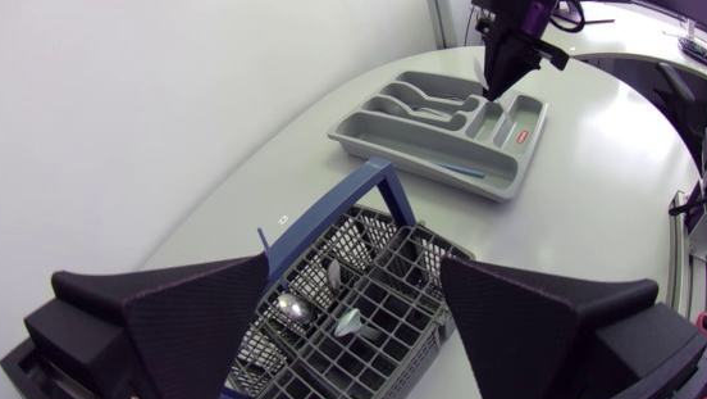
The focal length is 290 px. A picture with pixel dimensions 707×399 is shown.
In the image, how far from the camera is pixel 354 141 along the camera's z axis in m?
0.51

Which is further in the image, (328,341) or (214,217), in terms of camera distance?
(214,217)

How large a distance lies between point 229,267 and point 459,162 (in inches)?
17.79

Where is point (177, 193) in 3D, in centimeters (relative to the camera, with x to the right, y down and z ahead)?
(-41.4, -1.1, 59.4)

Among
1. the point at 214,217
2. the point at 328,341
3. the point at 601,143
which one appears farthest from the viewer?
the point at 214,217

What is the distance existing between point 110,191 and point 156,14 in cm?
39.0

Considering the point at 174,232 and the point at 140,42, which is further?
the point at 174,232

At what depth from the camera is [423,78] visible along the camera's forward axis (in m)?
0.63

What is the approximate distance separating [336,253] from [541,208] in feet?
0.99

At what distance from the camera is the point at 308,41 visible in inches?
28.61

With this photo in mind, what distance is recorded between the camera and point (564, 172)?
15.00 inches

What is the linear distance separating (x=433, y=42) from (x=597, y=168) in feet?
3.50

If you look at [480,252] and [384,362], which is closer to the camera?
[384,362]

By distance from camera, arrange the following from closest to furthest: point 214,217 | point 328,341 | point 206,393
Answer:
point 206,393, point 328,341, point 214,217

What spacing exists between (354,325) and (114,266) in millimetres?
640

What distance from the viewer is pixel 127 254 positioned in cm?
52.3

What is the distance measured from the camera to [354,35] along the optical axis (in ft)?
2.75

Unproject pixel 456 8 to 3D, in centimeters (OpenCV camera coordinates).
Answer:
(50.4, -93.1, 113.3)

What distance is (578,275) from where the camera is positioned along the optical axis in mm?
275

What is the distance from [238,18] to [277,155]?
1.170ft

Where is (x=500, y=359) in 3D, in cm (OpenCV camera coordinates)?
(3.8, 4.2, 6.0)

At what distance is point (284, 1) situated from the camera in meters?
0.62

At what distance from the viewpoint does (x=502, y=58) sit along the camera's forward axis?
283 mm
